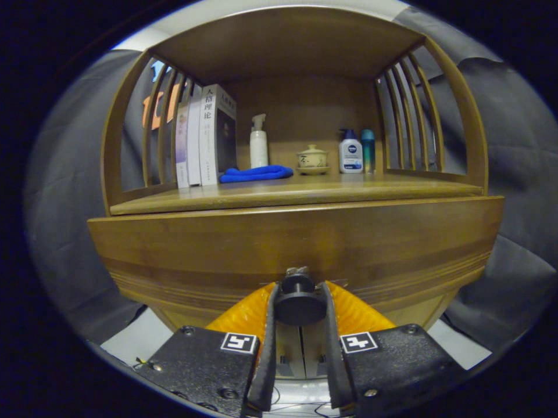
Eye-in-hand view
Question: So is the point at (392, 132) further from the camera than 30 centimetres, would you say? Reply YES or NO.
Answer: YES

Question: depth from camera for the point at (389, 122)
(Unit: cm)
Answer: Approx. 39.5 centimetres

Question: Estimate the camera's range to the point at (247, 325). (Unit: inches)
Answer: Approx. 3.2 inches

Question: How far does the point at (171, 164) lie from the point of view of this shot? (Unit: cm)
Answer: Approx. 36.1 centimetres

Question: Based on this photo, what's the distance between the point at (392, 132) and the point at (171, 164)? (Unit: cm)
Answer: Approx. 56.2 centimetres

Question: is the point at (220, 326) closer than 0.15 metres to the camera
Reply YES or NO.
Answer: YES

